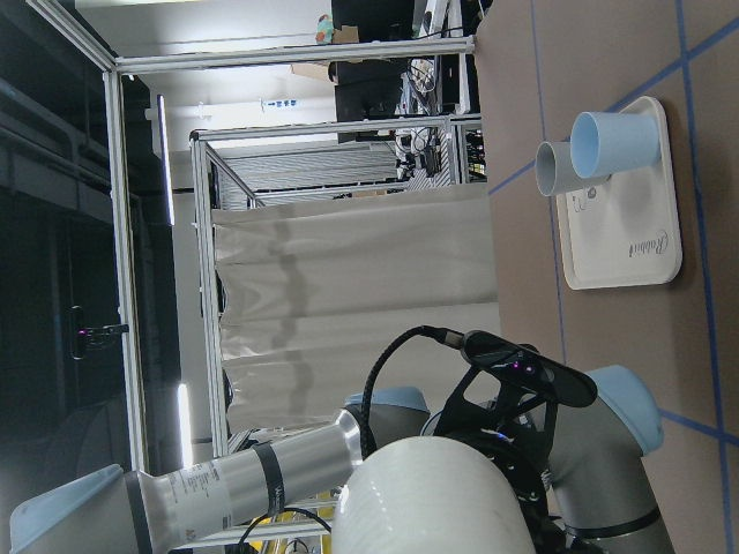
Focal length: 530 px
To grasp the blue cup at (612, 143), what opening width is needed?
2.6 in
